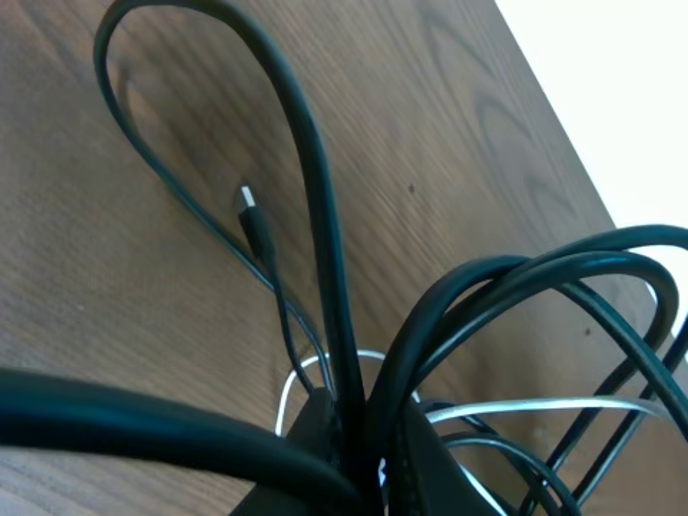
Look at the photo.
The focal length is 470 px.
Operator: Checking: how far is pixel (205, 191) from my camera right now?
Robot: 26.3cm
Operator: Tell which is farther away: pixel (268, 330) or pixel (15, 40).
Robot: pixel (268, 330)
Operator: How far does pixel (19, 327) lie from the point of view of this shot?
Robot: 20.9cm
Operator: Could you work out the distance between pixel (129, 301) and pixel (268, 330)?
Robot: 8.0cm
Operator: which is deeper pixel (533, 301) or pixel (129, 301)
Robot: pixel (533, 301)
Operator: Tell me how far into the scene pixel (209, 384) sits, measured from the camera.
Robot: 25.9cm
Operator: How far off is pixel (209, 384) from pixel (15, 40)?
Robot: 18.8cm
Operator: Estimate, in the real 3D scene, the distance from pixel (19, 327) to pixel (205, 191).
Robot: 10.8cm
